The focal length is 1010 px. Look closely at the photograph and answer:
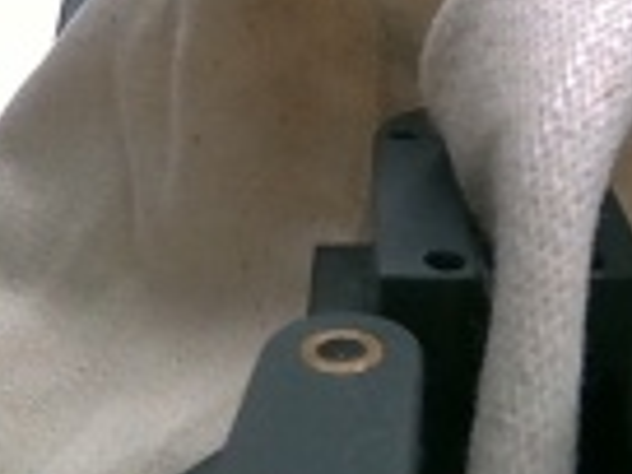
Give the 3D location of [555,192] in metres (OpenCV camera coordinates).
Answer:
(0.020, -0.004, 0.084)

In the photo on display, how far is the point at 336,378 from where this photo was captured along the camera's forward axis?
72 mm

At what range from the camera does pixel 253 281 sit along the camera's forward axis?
0.159 meters

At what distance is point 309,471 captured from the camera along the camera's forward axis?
6.3cm

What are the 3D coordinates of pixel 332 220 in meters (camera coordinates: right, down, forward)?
(0.003, -0.003, 0.155)

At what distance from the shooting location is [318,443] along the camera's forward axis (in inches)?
2.59

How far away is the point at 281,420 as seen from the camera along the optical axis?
68mm

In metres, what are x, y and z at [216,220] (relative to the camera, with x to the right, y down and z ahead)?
(-0.015, -0.003, 0.158)

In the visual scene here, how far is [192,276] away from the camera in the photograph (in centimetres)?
16.1

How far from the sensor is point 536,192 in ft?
0.275

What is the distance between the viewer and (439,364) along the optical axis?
8.6 cm

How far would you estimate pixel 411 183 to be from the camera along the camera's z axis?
101mm
